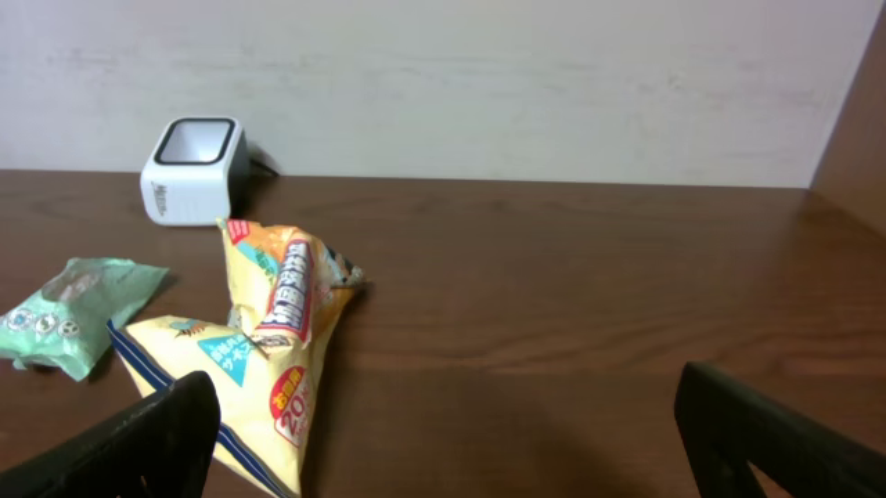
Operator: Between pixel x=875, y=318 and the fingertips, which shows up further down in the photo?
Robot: The fingertips are further down in the photo.
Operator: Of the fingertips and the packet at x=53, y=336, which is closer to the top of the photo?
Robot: The packet at x=53, y=336 is closer to the top edge than the fingertips.
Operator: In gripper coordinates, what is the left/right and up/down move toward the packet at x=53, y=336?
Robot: You'd move 0.251 m to the left and 0.102 m down.
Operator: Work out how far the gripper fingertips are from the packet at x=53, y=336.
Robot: 0.317 m, roughly.
